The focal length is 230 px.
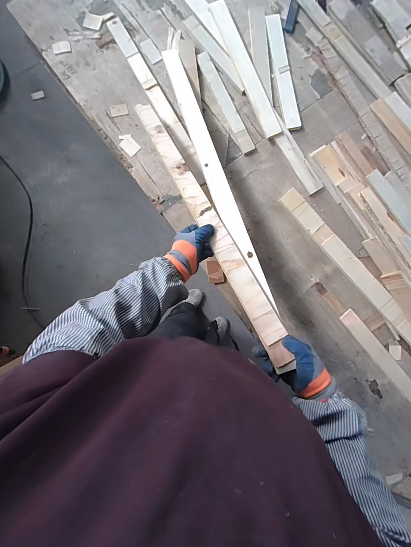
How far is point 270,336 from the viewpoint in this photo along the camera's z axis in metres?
0.434

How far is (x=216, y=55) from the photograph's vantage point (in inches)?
28.27

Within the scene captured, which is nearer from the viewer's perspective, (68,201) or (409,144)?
(409,144)

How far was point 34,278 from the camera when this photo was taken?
1310mm

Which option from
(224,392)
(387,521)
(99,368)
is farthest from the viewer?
(387,521)

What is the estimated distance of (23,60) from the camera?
4.355 feet

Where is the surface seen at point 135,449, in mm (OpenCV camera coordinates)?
(-47, 118, 152)

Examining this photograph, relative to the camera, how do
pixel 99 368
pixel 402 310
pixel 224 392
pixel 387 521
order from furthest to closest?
pixel 402 310 → pixel 387 521 → pixel 224 392 → pixel 99 368

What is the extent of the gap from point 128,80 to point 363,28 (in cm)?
78.9

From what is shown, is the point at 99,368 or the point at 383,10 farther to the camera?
the point at 383,10

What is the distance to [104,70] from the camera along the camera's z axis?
0.708m

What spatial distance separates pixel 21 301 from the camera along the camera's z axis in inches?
51.27

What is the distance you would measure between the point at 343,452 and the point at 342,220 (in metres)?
0.628

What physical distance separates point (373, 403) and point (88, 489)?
2.847 ft

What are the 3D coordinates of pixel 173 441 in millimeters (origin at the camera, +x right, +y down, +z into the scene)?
(-23, 120, 163)

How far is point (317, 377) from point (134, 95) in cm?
90.1

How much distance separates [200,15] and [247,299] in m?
0.912

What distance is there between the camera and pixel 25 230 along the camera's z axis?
1.326 metres

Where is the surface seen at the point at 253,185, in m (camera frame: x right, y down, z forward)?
(0.152, -0.279, 0.728)

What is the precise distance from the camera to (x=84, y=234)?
132.5 cm

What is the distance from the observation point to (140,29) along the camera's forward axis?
2.367 ft

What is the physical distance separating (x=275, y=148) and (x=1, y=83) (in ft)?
5.360
